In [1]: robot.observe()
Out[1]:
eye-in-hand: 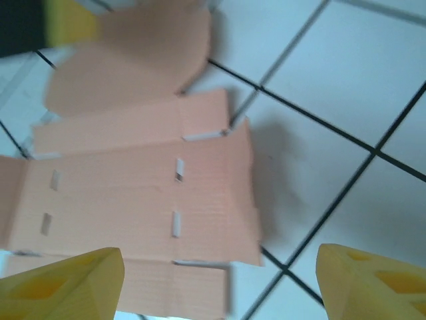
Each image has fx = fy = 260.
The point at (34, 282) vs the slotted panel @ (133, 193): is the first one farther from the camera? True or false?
false
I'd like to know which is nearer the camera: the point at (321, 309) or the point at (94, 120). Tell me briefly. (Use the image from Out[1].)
Going with the point at (321, 309).
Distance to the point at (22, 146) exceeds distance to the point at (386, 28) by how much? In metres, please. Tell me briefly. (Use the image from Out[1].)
Roughly 0.113 metres.
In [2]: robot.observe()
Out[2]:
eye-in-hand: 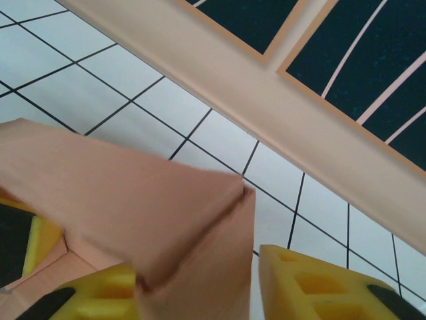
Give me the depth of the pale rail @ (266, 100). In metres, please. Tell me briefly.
Close to 0.451 metres.
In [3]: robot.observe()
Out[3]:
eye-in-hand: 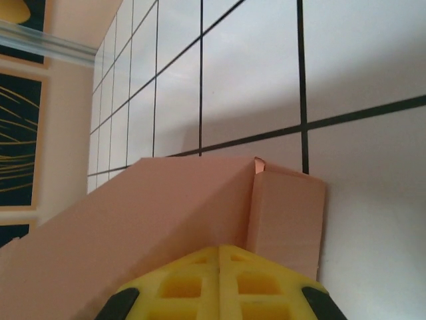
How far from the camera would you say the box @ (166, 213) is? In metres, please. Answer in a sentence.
The depth is 0.101 metres.
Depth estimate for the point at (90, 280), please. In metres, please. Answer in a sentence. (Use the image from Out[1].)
Its depth is about 0.072 metres.
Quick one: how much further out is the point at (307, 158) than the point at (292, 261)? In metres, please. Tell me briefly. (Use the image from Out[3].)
Approximately 0.022 metres.
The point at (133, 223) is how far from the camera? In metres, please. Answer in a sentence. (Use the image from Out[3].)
It's roughly 0.106 metres from the lens.
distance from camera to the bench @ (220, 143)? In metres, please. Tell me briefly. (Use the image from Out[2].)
Depth: 0.418 metres.
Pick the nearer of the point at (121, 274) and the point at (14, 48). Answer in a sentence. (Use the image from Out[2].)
The point at (121, 274) sits closer.
